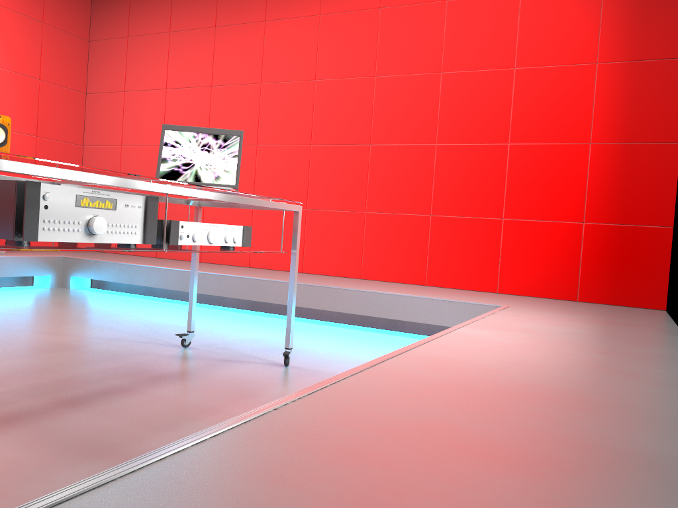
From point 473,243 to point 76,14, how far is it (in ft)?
14.0

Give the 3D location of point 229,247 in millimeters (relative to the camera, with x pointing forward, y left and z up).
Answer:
(2171, 405, 23)

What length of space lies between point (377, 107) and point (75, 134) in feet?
9.98

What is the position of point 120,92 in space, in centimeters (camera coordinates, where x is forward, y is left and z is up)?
(543, 202, 149)

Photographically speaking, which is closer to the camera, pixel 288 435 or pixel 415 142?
pixel 288 435

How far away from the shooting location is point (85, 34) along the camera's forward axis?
556 centimetres

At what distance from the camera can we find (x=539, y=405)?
118 centimetres

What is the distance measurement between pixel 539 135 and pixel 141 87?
11.5 ft

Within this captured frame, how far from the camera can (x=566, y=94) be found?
3747 mm

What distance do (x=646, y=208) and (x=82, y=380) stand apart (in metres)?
3.21

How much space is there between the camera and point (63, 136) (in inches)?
214

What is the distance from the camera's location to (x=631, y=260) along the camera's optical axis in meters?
3.58

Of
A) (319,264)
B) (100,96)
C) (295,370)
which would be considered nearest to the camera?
(295,370)

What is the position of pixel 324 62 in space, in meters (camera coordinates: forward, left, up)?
(4.50, 0.11, 1.47)

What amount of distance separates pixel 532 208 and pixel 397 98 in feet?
4.11

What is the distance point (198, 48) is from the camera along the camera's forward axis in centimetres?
504

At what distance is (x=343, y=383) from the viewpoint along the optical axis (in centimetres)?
124

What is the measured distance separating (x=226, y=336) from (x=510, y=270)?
195 centimetres

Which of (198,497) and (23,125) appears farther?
(23,125)

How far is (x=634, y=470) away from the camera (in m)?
0.85

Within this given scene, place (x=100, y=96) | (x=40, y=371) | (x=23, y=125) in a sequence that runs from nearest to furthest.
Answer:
(x=40, y=371), (x=23, y=125), (x=100, y=96)

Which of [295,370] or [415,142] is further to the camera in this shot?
[415,142]

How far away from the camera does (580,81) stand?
371cm
